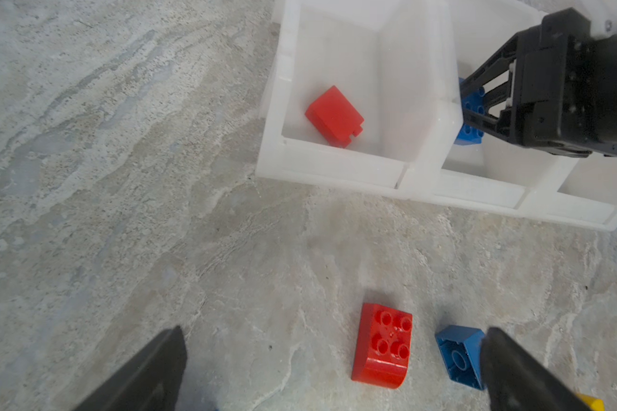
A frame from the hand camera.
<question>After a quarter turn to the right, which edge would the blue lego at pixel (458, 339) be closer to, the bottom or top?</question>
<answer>Bottom.</answer>
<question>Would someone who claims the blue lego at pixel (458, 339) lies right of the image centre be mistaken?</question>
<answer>No.</answer>
